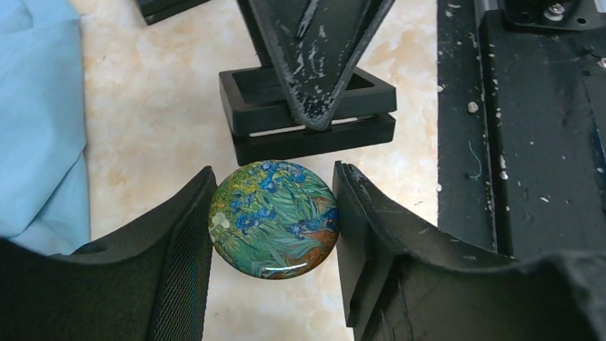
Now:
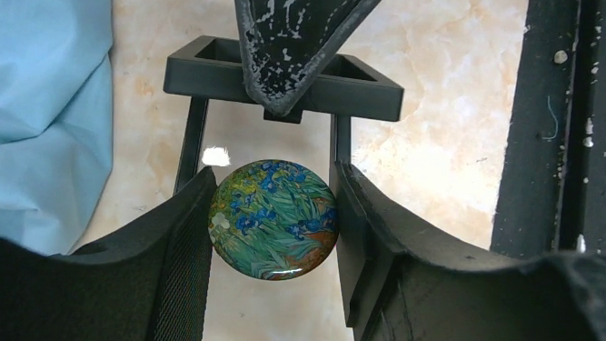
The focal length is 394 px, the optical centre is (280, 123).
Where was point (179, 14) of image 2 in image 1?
[144, 110]
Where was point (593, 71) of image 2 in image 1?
[497, 116]
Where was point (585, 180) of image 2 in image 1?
[507, 208]
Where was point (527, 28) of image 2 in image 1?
[441, 87]
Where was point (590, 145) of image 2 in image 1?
[505, 177]
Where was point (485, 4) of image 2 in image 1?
[402, 71]
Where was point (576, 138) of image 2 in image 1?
[495, 173]
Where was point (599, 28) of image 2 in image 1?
[495, 81]
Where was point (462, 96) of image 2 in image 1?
[395, 151]
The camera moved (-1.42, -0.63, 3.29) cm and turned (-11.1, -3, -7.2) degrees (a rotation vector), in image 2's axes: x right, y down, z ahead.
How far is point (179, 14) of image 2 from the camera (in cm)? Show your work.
Match in image 1: (144, 110)
Lens distortion: small
Without the rotation = (144, 110) rotated by (11.1, 3, 7.2) degrees = (171, 17)
Disparity in x = 171 - 179 = -8 px, too small to triangulate
Depth ≈ 25.2 cm
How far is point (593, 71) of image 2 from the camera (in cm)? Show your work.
Match in image 1: (497, 116)
Lens distortion: small
Without the rotation = (497, 116) rotated by (11.1, 3, 7.2) degrees = (533, 67)
Disparity in x = 533 - 593 = -60 px
Pixels from centre = 533 - 280 = 253 px
Depth = (focal length * move right - pixels from centre * move ahead) / disparity = (394 * (-1.42) - 253 * 3.29) / (-60) = (-559.48 - 832.37) / (-60) = -1391.85 / (-60) = 23.2 cm
